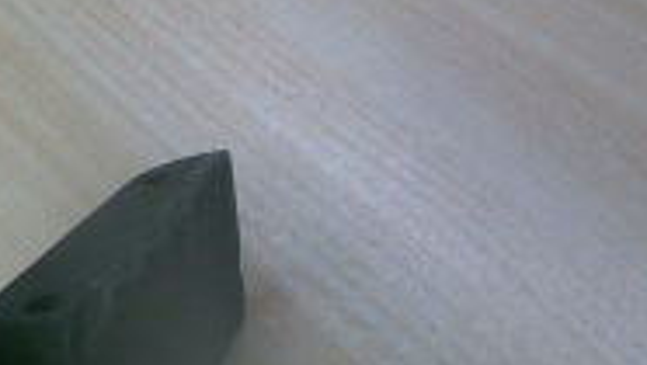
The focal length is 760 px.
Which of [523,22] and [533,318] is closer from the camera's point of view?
[533,318]

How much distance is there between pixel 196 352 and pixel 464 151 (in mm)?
50

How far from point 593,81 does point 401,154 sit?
33 mm

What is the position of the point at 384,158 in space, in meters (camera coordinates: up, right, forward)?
(0.004, 0.010, 0.115)

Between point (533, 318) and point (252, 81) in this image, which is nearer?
point (533, 318)

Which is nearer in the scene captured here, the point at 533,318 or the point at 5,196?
the point at 533,318

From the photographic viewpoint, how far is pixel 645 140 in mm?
109

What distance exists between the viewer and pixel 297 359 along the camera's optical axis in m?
0.103

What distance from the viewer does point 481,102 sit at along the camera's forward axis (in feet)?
0.382

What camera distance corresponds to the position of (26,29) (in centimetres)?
13.7

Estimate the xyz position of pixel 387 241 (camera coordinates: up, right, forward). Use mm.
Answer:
(-8, 10, 109)

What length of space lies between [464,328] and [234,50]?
60 mm

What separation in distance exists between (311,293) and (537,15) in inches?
2.32

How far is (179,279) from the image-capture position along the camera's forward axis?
79 mm

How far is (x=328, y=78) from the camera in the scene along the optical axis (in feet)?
0.403

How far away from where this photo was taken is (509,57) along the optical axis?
11.9 cm

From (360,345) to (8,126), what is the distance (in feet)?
0.217

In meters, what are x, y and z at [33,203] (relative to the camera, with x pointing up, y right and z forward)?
(-0.003, -0.041, 0.121)

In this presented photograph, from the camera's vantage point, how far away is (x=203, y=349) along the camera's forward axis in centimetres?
8.6

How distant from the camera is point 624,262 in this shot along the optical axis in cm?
10.1
